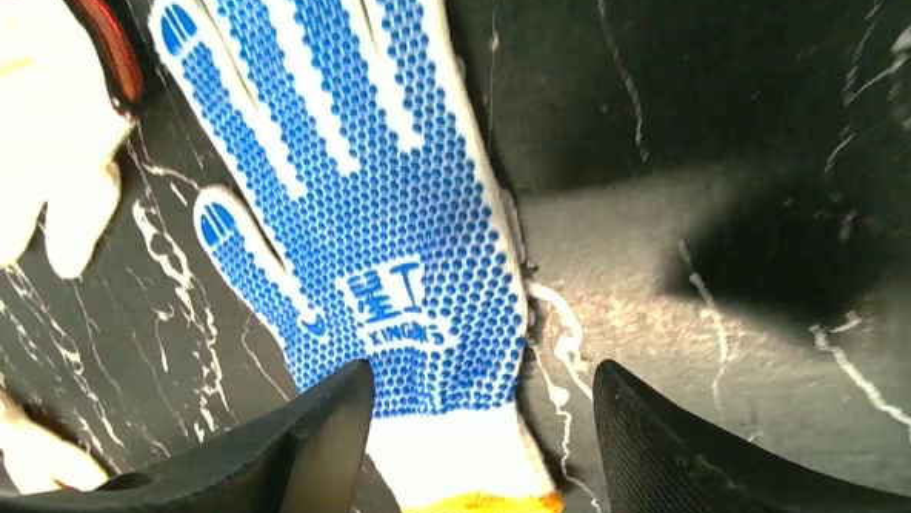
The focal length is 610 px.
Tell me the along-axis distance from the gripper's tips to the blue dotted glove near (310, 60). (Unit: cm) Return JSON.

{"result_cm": 9}

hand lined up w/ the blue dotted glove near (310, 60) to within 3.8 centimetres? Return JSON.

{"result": false}

